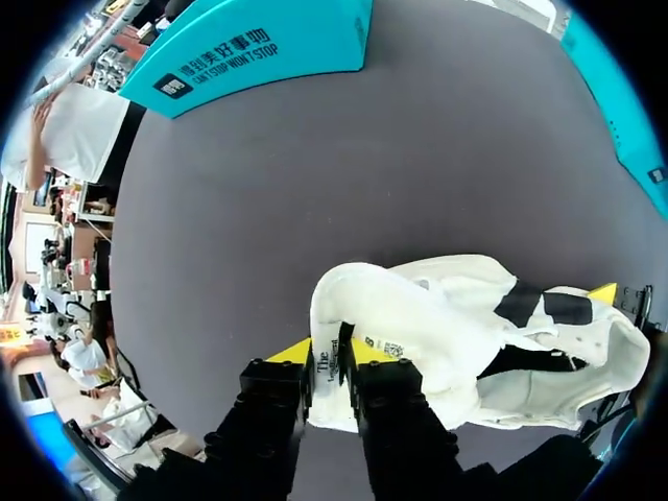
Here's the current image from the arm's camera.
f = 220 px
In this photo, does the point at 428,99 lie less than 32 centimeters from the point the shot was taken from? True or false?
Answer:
True.
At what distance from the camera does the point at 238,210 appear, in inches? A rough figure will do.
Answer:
8
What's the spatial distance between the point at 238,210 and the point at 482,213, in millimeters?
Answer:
233
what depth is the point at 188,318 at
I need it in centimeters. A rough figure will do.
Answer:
24
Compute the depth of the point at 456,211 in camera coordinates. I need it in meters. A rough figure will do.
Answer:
0.16
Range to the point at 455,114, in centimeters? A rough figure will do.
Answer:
15
